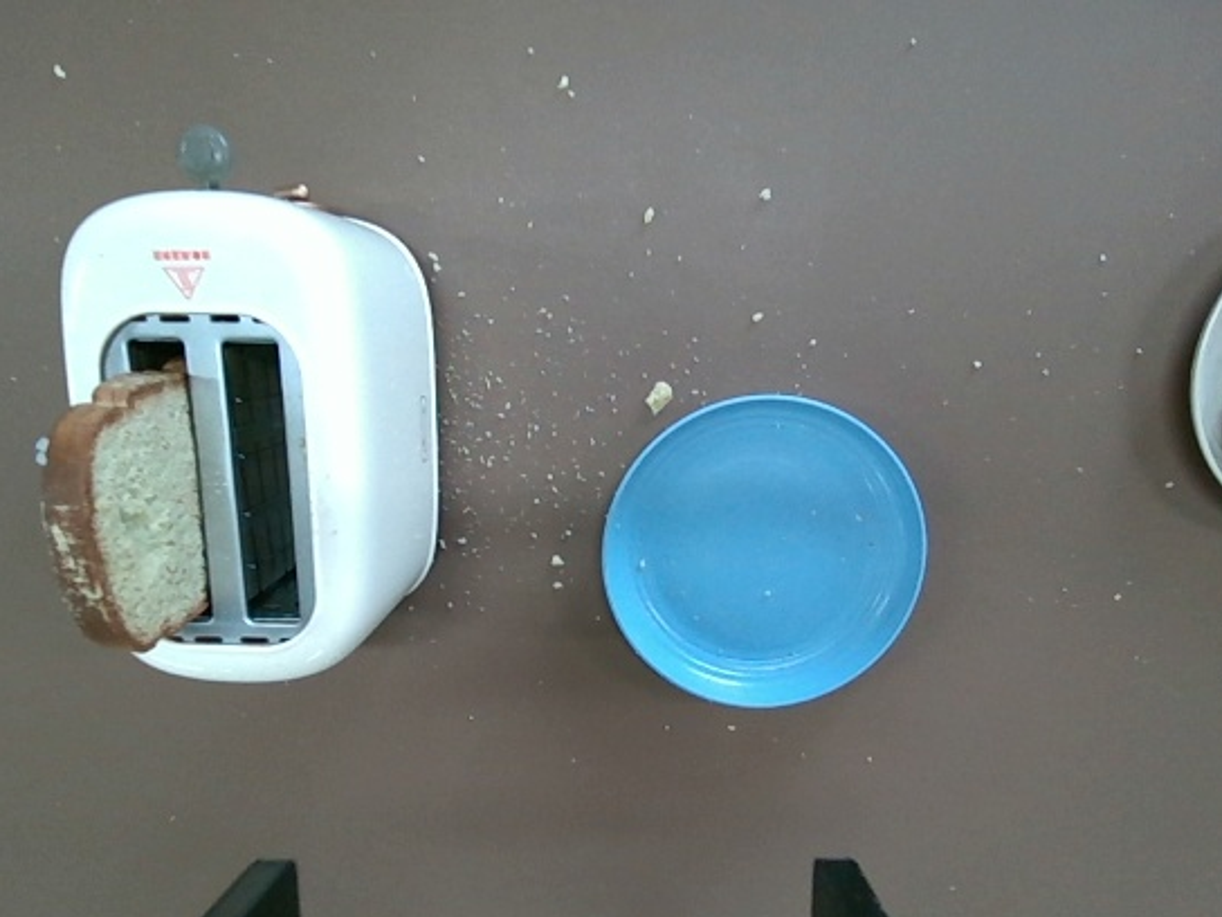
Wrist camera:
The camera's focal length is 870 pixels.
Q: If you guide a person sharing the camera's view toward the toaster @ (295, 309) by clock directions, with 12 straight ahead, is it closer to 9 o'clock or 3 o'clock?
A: 9 o'clock
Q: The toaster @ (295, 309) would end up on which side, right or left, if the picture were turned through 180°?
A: right
